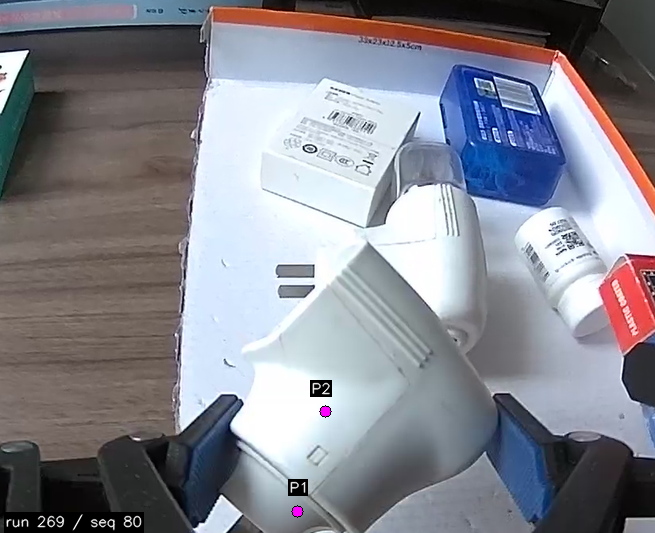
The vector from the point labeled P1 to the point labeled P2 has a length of 2.3 centimeters.
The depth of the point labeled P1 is 11.8 centimeters.
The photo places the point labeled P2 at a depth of 11.8 centimeters.
